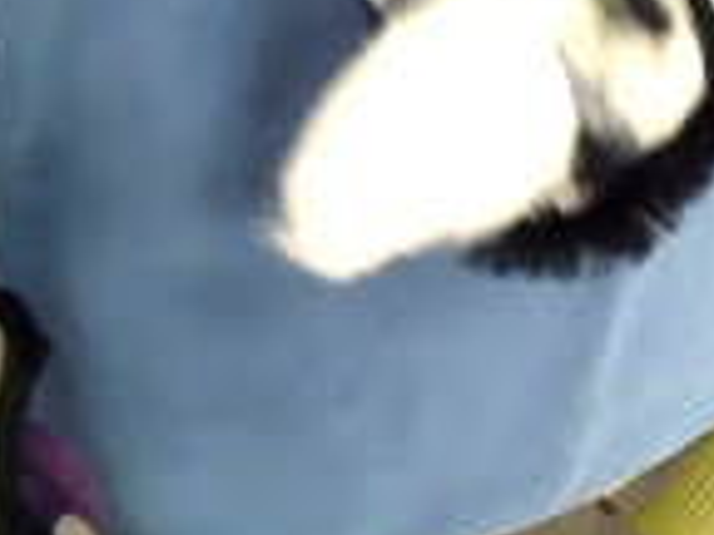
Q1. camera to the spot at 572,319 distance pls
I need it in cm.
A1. 11.9 cm.

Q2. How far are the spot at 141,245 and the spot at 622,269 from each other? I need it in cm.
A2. 15.8 cm.

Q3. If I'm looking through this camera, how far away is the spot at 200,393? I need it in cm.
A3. 10.3 cm.

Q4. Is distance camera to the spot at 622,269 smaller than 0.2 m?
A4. Yes.

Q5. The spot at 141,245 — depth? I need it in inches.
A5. 3.7 in.

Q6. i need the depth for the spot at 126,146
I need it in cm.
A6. 8.7 cm.

